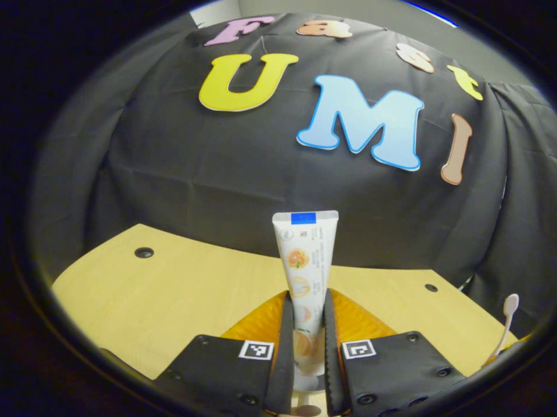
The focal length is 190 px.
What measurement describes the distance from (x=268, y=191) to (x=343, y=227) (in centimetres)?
25.0

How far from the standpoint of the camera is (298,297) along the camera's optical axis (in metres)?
0.102

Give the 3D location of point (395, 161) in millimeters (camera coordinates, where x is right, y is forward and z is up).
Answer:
(334, 445, 159)

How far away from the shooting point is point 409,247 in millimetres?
515

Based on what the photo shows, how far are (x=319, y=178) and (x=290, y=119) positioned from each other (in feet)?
0.686

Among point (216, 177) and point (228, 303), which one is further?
point (216, 177)

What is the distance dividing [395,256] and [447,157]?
443 millimetres

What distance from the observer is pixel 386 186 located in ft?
1.553

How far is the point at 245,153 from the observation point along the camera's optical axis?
484mm

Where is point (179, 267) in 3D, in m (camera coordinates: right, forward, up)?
(-0.258, 0.404, -0.165)

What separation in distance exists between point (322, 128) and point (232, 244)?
465mm

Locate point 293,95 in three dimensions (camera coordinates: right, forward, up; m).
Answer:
(0.027, 0.437, 0.366)

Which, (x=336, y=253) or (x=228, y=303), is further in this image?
(x=336, y=253)

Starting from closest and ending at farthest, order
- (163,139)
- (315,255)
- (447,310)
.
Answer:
(315,255) → (447,310) → (163,139)

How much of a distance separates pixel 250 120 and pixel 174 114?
270mm

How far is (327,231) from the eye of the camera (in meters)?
0.089

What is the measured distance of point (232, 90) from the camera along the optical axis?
0.449 m

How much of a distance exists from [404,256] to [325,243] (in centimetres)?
62.4

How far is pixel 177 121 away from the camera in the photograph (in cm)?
46.0

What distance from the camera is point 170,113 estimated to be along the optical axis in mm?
453

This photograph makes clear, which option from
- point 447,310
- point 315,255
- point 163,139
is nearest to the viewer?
point 315,255

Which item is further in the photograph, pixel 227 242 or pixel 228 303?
pixel 227 242

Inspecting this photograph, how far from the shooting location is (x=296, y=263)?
0.313 feet
